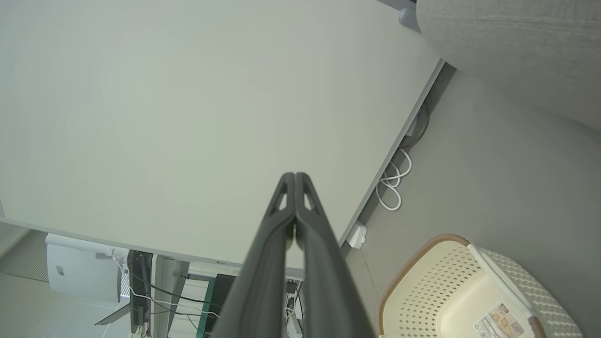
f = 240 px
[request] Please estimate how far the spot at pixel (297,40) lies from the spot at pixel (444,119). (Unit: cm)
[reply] 46.2
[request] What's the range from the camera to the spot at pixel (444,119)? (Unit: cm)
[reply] 66.9
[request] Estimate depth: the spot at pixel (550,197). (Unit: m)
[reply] 0.393
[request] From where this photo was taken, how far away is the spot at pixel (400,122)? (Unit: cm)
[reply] 70.0
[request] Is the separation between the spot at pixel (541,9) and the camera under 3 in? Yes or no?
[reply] no
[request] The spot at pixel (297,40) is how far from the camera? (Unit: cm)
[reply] 56.4
